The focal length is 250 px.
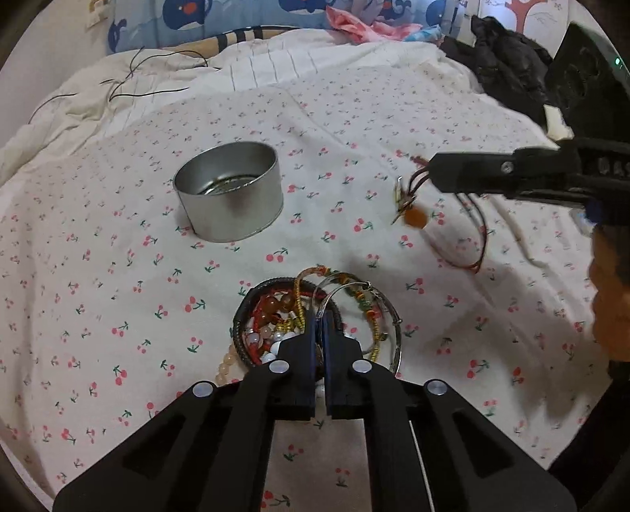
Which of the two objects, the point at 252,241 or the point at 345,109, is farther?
the point at 345,109

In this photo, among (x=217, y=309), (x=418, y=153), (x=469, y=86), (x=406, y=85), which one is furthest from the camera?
(x=469, y=86)

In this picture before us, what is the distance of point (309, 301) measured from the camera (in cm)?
17.4

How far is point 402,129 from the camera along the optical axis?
31.6 cm

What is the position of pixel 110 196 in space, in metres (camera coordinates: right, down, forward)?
(-0.265, -0.078, 0.228)

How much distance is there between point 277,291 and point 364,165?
16.5 cm

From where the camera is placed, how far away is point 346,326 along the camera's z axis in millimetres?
169

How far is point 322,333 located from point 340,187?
6.61 inches

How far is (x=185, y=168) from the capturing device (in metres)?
0.208

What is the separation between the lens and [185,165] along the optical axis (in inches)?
8.14

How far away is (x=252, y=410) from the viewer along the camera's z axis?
0.057 m

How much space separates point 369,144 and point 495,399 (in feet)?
1.010

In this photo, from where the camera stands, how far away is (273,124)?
1.124ft

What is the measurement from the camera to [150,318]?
0.164m

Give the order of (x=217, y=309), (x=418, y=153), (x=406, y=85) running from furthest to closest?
(x=406, y=85)
(x=418, y=153)
(x=217, y=309)

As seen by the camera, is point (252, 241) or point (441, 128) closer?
point (252, 241)

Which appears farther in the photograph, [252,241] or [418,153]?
[418,153]

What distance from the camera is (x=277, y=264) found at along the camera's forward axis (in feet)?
0.628

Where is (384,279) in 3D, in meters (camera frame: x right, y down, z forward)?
(0.056, 0.019, 0.190)

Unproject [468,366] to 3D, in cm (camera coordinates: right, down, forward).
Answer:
(10.7, 7.6, 13.2)

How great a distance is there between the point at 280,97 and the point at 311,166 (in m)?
0.221

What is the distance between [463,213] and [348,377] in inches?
8.81

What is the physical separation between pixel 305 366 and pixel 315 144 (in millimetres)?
273
